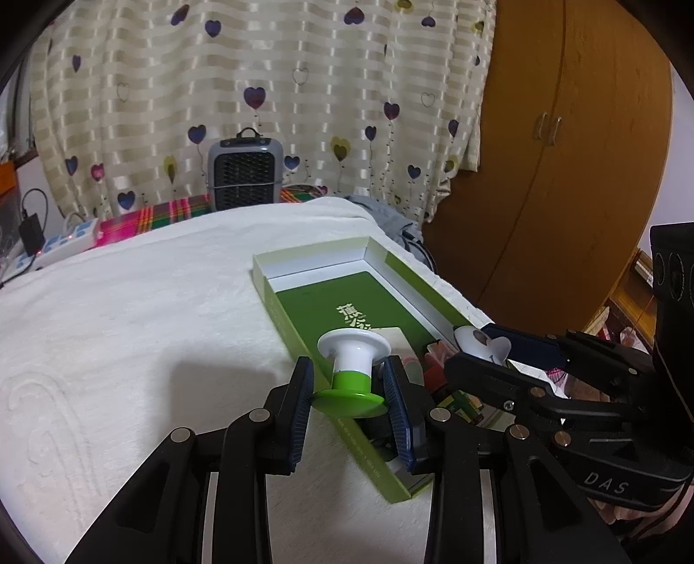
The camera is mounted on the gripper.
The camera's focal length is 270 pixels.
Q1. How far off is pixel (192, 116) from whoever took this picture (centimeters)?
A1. About 42.1 centimeters.

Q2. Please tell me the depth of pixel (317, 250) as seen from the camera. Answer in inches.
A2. 11.5 inches, roughly.

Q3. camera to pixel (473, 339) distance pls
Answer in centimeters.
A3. 11.9 centimeters or so.

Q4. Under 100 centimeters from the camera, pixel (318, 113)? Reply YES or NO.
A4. YES.

